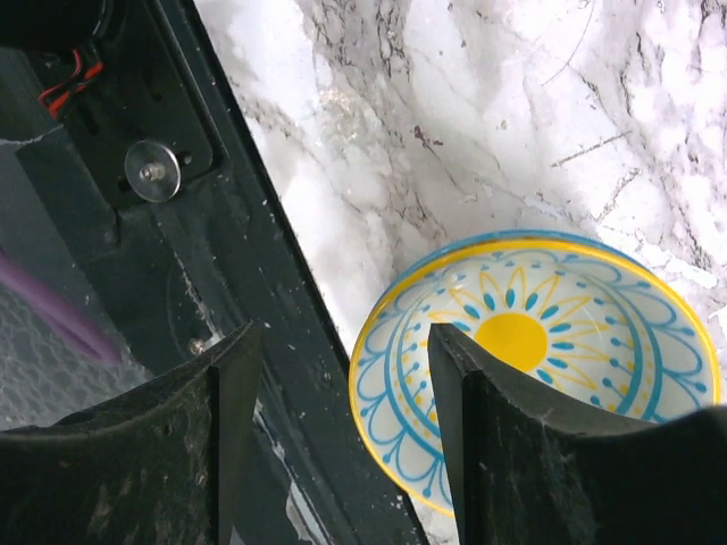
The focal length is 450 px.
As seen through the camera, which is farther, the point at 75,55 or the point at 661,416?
the point at 75,55

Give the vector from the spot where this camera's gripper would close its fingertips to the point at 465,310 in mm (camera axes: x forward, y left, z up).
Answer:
(47, -50, 3)

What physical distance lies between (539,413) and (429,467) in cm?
12.9

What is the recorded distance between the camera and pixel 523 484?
0.217 feet

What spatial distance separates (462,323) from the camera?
198 millimetres

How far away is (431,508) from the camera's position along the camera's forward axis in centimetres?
26.9

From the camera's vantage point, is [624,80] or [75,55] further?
[75,55]

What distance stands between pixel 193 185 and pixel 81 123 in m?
0.062

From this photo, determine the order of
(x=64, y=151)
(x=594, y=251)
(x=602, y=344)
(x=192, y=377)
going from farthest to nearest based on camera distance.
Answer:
(x=64, y=151) → (x=602, y=344) → (x=594, y=251) → (x=192, y=377)

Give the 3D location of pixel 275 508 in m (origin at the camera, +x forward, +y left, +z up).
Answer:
(0.291, 0.059, -0.153)

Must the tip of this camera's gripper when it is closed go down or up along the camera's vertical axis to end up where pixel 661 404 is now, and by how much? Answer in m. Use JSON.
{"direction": "down", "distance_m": 0.029}

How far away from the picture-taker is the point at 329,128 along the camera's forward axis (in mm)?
203

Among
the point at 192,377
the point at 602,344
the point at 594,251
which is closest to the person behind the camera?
the point at 192,377

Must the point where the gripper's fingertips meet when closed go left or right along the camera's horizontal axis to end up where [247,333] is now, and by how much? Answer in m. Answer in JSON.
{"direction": "left", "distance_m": 0.028}

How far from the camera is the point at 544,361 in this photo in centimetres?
19.8

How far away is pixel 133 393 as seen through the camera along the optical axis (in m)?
0.089

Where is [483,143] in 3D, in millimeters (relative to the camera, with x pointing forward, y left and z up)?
(192, -51, 56)

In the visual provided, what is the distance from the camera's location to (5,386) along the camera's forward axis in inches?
11.84

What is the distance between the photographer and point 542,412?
0.242 ft

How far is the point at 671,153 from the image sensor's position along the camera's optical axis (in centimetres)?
17.9

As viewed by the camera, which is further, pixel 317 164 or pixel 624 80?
pixel 317 164

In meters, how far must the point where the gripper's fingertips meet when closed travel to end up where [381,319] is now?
0.015

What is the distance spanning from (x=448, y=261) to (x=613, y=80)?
107 millimetres

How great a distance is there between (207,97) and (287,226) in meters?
0.071

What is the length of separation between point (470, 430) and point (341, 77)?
15.8cm

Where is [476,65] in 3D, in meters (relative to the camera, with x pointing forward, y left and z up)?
(0.182, -0.045, 0.086)

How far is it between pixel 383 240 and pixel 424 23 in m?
0.094
